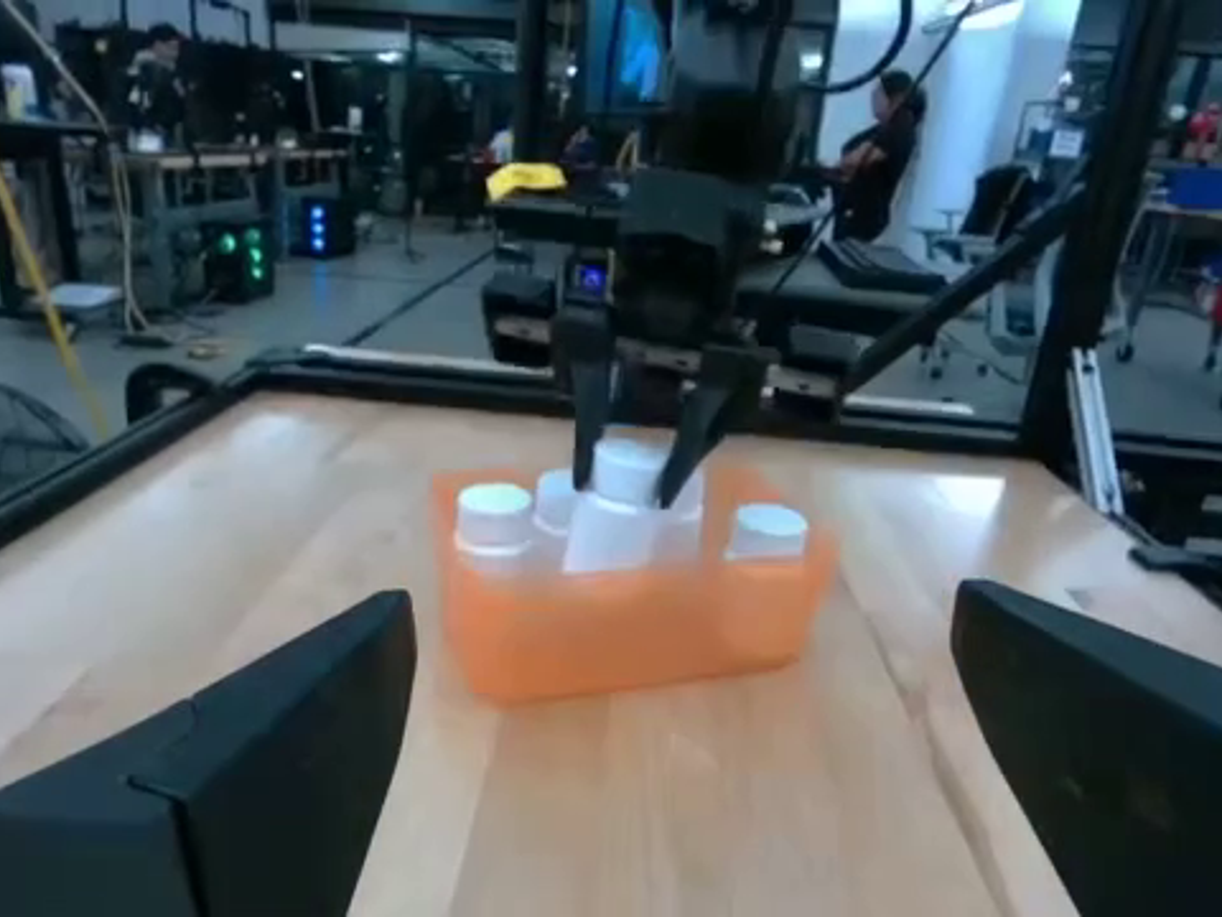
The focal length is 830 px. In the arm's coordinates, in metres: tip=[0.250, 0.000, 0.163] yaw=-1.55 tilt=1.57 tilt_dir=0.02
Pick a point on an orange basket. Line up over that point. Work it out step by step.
Orange basket: pixel (558, 635)
Going straight down, the gripper lands: below the image
Error right in the image ≈ -0.019 m
Error up in the image ≈ 0.215 m
Image right, in the arm's axes = (cos(yaw), sin(yaw)) = (cos(-1.55), sin(-1.55)) = (0.021, -1.000)
Image up, in the arm's axes = (-sin(yaw), cos(yaw)) = (1.000, 0.021)
Move = error right · image right + error up · image up = -0.019 · (0.021, -1.000) + 0.215 · (1.000, 0.021) = (0.215, 0.024) m
Target = tip + move = (0.250, 0.000) + (0.215, 0.024) = (0.465, 0.024) m
Distance to move = √(0.215² + 0.024²) = 0.216 m
Lined up before moving (within 0.02 m)? 0.216 ≥ 0.02, so no
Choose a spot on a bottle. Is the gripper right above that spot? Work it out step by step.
Bottle: pixel (497, 505)
Going straight down, the gripper lands: below the image
Error right in the image ≈ -0.053 m
Error up in the image ≈ 0.265 m
Image right, in the arm's axes = (cos(yaw), sin(yaw)) = (cos(-1.55), sin(-1.55)) = (0.021, -1.000)
Image up, in the arm's axes = (-sin(yaw), cos(yaw)) = (1.000, 0.021)
Move = error right · image right + error up · image up = -0.053 · (0.021, -1.000) + 0.265 · (1.000, 0.021) = (0.264, 0.059) m
Target = tip + move = (0.250, 0.000) + (0.264, 0.059) = (0.514, 0.059) m
Distance to move = √(0.264² + 0.059²) = 0.271 m
Lined up (within 0.02 m)? 0.271 ≥ 0.02, so no
